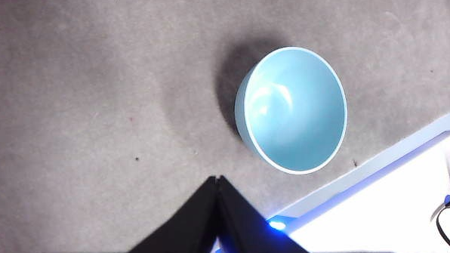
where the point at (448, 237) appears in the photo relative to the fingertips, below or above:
below
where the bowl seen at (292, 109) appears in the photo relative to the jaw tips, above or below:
above
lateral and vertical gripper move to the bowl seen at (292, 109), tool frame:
right 83 mm / down 52 mm
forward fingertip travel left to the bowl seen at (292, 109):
251 mm
